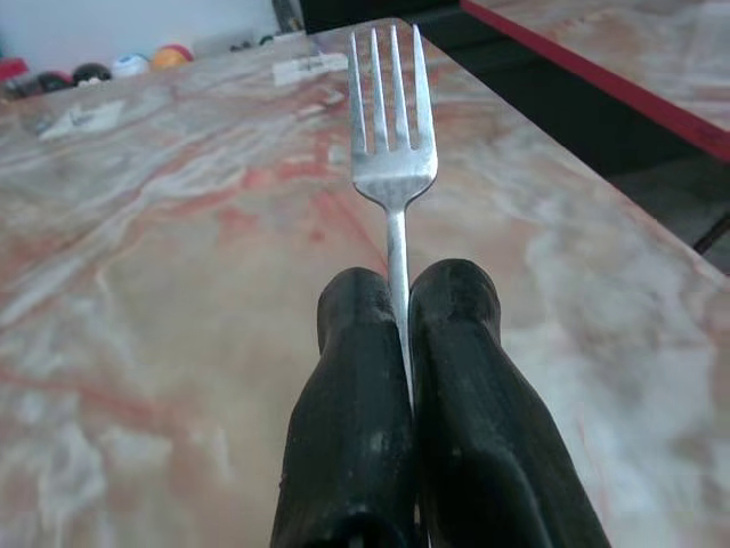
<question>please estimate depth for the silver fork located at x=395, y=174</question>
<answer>~4.8 inches.</answer>
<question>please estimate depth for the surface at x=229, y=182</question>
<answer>~14.4 inches.</answer>
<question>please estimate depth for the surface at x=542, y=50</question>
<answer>~19.3 inches.</answer>
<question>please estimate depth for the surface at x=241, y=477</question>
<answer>~6.7 inches.</answer>
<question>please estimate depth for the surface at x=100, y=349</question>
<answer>~9.4 inches.</answer>
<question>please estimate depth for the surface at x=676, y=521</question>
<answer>~5.4 inches.</answer>
